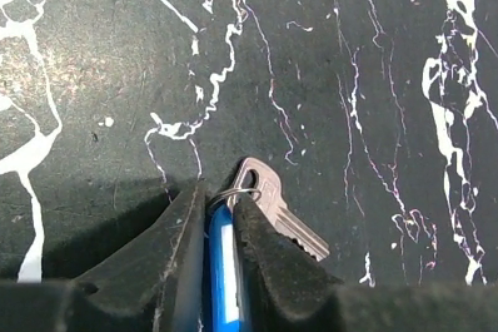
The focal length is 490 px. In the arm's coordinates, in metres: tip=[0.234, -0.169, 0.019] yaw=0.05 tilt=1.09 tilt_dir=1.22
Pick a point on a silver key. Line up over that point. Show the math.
Silver key: at (265, 184)
Where the gripper would land: (207, 203)
Gap right in the picture ≈ 0.023 m
Gap up in the picture ≈ 0.006 m
Picture right, in the arm's axes = (cos(yaw), sin(yaw)) = (cos(0.05), sin(0.05)) = (0.999, 0.050)
Picture up, in the arm's axes = (-sin(yaw), cos(yaw)) = (-0.050, 0.999)
Move = gap right · picture right + gap up · picture up = 0.023 · (0.999, 0.050) + 0.006 · (-0.050, 0.999) = (0.023, 0.007) m
Goal = tip + move = (0.234, -0.169) + (0.023, 0.007) = (0.257, -0.162) m
Distance to move = √(0.023² + 0.007²) = 0.024 m
Lined up before moving (within 0.02 m)? 0.024 ≥ 0.02, so no
